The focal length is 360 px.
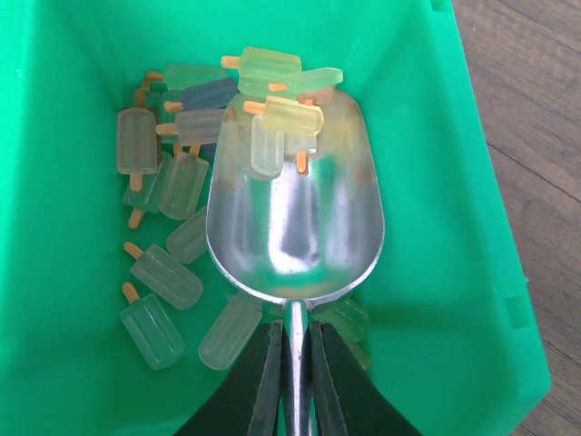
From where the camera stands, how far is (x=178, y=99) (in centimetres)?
15.0

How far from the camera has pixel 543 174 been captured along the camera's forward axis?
0.191 meters

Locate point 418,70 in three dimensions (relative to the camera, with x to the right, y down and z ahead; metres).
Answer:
(0.040, -0.045, 0.108)

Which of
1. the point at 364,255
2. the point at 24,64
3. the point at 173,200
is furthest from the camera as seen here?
the point at 173,200

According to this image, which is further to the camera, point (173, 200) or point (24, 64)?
point (173, 200)

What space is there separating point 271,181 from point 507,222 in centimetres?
7.3

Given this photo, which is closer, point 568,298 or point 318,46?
point 318,46

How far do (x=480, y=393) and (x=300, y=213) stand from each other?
71mm

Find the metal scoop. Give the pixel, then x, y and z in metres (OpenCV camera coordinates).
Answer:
(292, 218), at (0.001, 0.000, 0.119)

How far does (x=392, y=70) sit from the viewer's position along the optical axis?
12.3 cm

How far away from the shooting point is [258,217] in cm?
11.8

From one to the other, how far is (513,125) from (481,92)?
0.026 meters

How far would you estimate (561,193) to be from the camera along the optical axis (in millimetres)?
189

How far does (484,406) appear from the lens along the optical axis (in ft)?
0.282

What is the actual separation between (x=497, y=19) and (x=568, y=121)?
76mm

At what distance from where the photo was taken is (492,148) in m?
0.190

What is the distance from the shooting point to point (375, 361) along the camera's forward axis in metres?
0.135

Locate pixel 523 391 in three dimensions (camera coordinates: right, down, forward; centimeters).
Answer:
(5.2, 3.8, 7.8)
